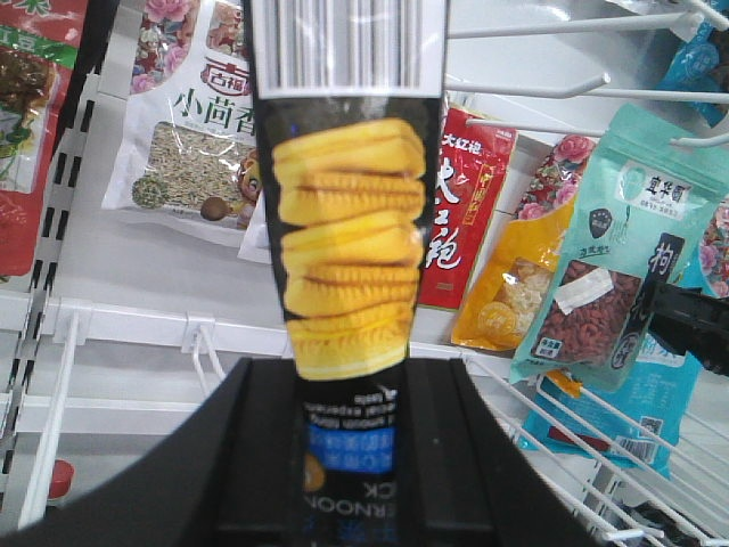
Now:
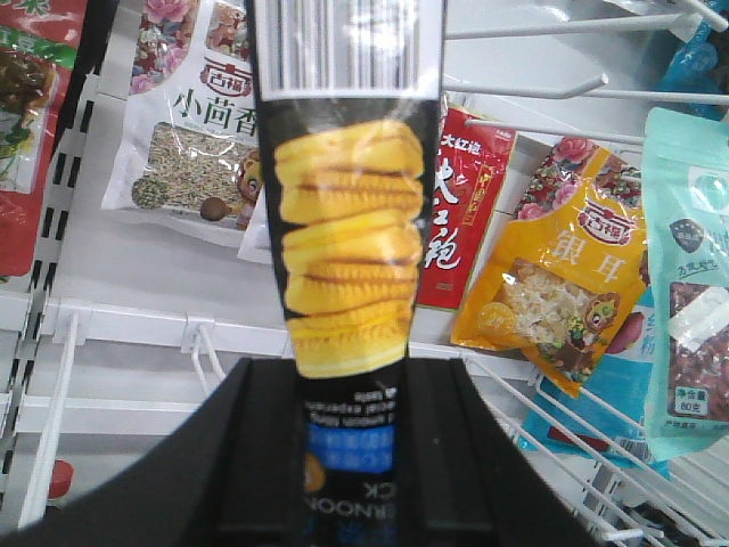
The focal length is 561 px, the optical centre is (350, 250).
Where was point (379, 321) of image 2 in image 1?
[380, 324]
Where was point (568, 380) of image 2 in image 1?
[569, 380]
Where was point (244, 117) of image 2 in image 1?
[244, 117]
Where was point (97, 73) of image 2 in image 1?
[97, 72]
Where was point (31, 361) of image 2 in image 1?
[31, 361]
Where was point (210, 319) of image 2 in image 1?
[210, 319]
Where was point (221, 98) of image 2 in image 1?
[222, 98]
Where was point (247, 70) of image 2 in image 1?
[247, 69]
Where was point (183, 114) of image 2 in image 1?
[184, 114]
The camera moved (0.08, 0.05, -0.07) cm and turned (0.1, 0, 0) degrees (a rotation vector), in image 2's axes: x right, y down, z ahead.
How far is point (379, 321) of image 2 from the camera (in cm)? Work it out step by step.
Match in image 1: (380, 324)
Lens distortion: small
Without the rotation = (380, 324) rotated by (-0.1, 0, 0) degrees = (380, 325)
Parallax in y = 325 - 321 = 4 px, too small to triangulate
Depth by eye: about 9.3 cm
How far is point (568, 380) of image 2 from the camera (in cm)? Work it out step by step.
Match in image 1: (569, 380)
Lens distortion: small
Without the rotation = (569, 380) rotated by (-0.1, 0, 0) degrees = (569, 381)
Parallax in x = 569 - 568 = 1 px, too small to triangulate
Depth by eye: about 70.7 cm
